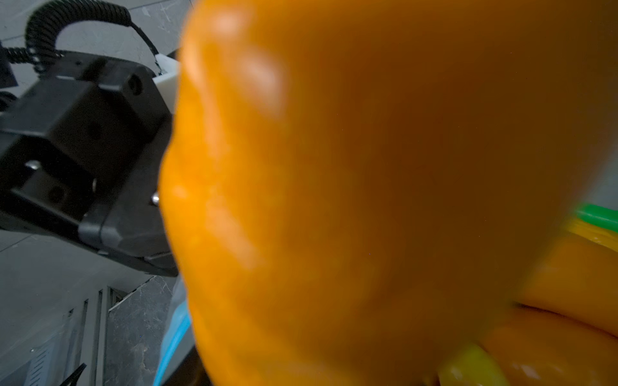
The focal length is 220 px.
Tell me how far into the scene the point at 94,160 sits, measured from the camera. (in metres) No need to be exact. 0.08 m, roughly.
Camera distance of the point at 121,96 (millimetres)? 87 mm.
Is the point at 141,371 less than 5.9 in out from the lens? nope
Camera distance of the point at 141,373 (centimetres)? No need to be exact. Looks like 34 cm.
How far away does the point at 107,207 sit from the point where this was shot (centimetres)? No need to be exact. Somewhere near 9 cm.
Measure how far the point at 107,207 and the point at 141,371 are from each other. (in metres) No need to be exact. Roughly 0.40 m.
